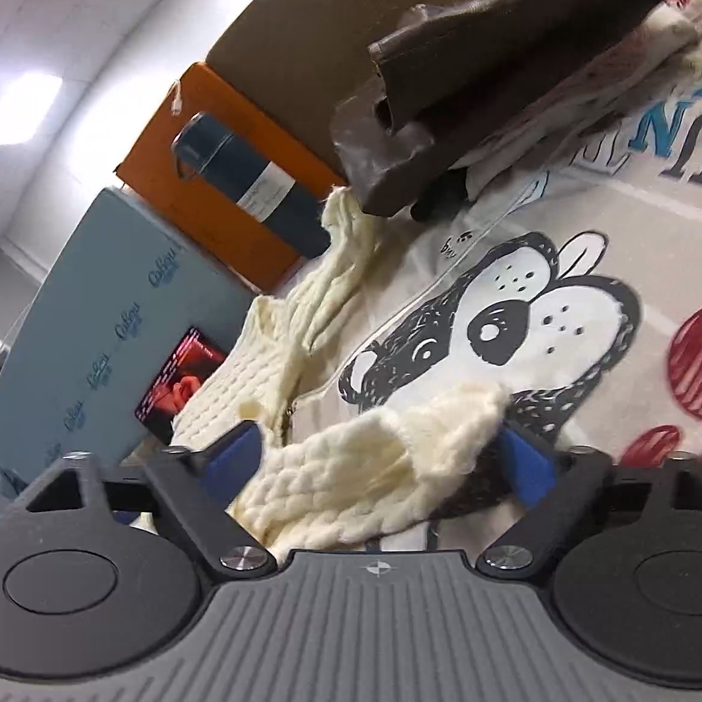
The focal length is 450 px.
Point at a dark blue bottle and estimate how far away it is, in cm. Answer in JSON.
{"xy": [261, 189], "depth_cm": 48.1}
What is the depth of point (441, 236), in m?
0.299
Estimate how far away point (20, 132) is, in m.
2.337
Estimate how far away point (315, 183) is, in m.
0.561
